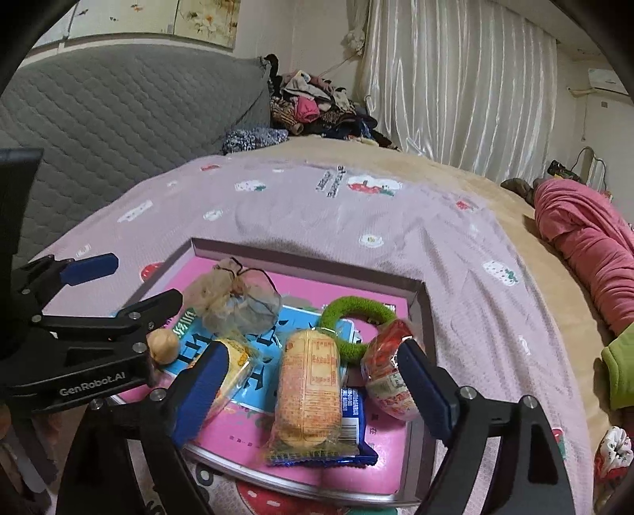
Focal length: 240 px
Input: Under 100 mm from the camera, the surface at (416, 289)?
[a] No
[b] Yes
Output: [a]
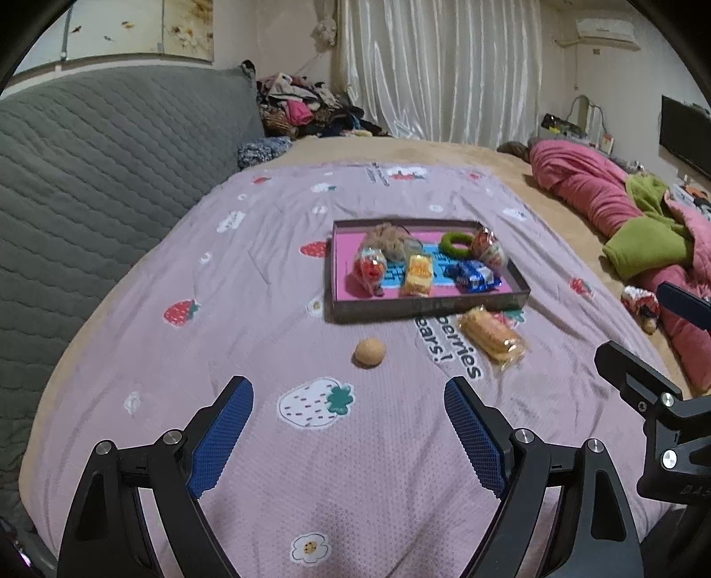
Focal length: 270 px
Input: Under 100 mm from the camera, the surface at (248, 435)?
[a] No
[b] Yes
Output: [a]
